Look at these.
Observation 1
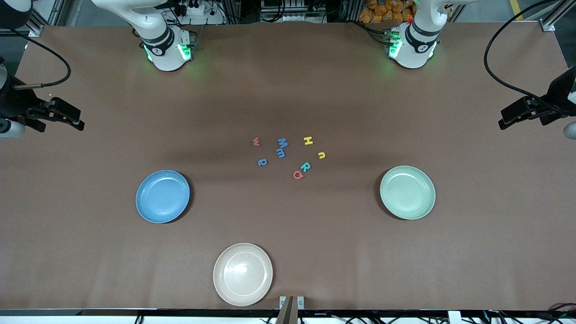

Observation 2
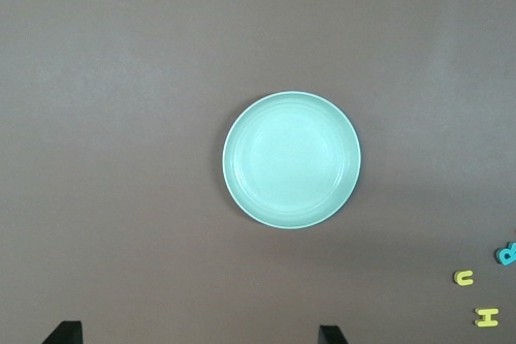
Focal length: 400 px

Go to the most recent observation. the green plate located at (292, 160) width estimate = 200 mm.
